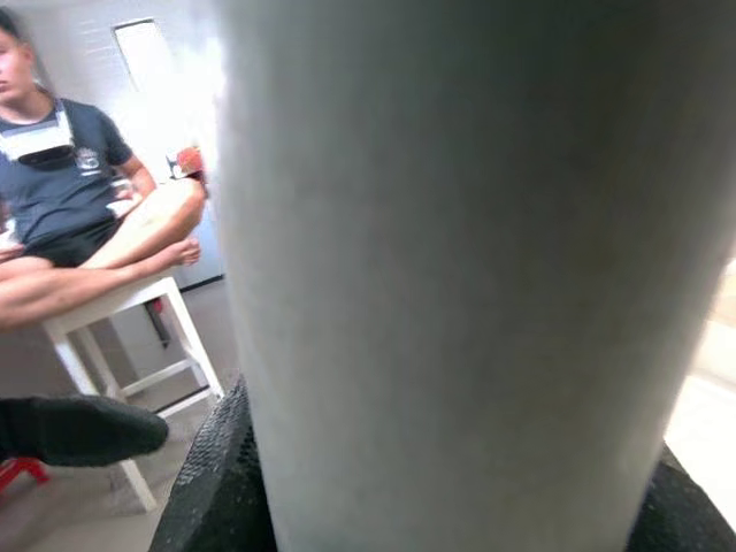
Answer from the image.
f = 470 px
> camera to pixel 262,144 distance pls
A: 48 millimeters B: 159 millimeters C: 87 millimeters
A
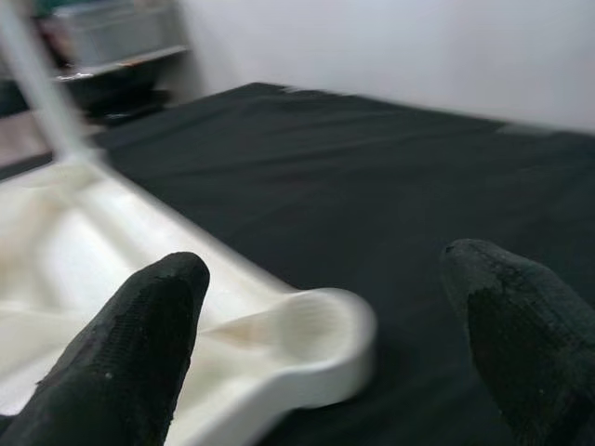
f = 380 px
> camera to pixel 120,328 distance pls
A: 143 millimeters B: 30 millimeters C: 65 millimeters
C
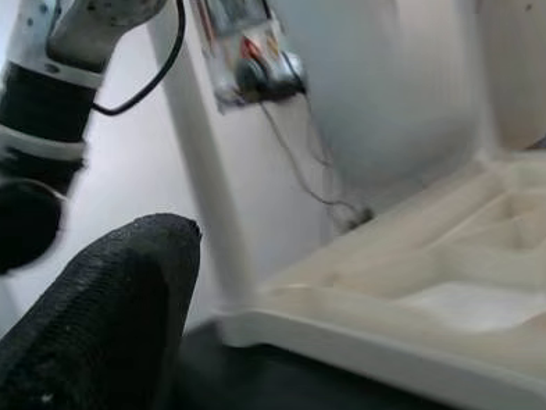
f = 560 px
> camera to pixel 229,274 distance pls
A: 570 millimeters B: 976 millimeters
A
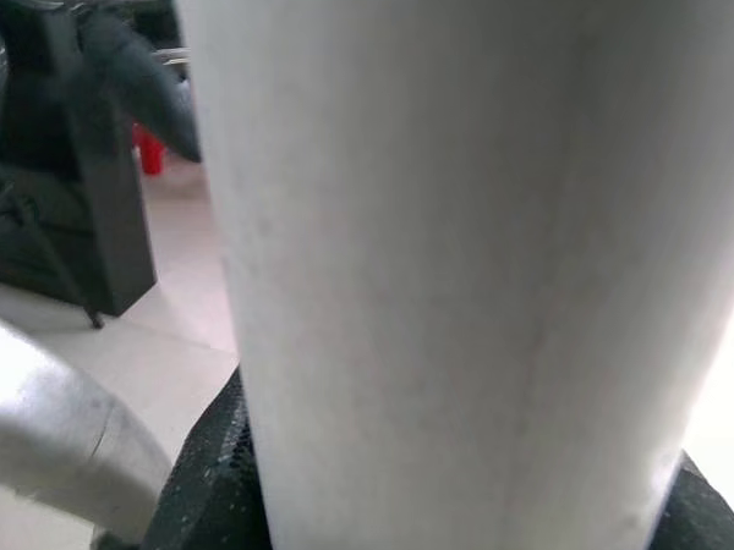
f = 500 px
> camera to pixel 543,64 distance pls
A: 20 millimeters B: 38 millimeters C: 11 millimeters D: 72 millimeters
B
